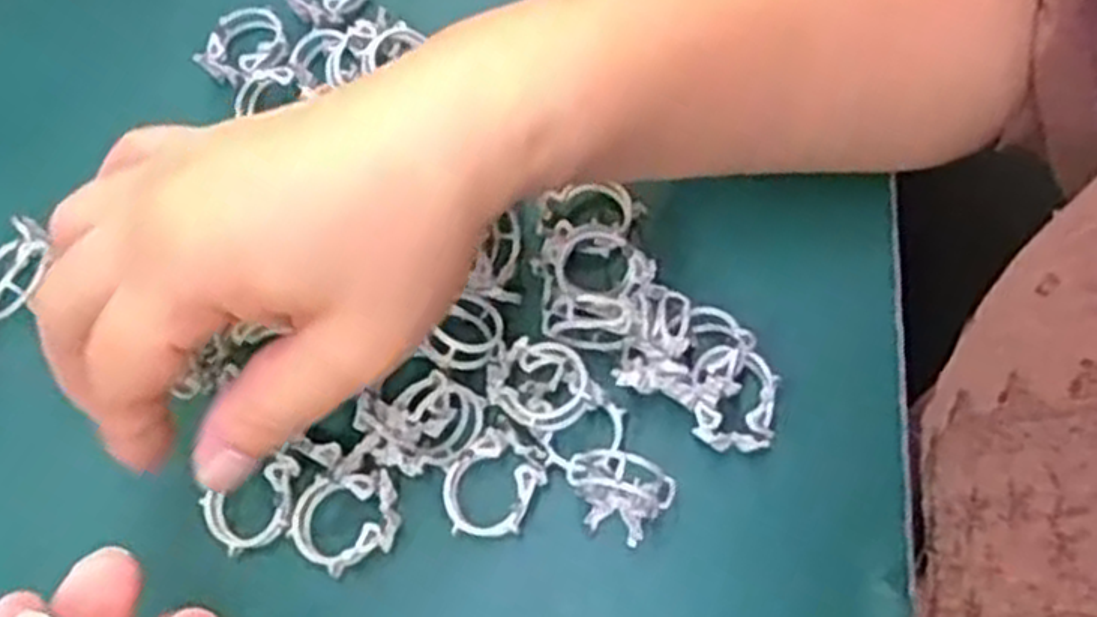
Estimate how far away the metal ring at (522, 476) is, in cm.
29.7
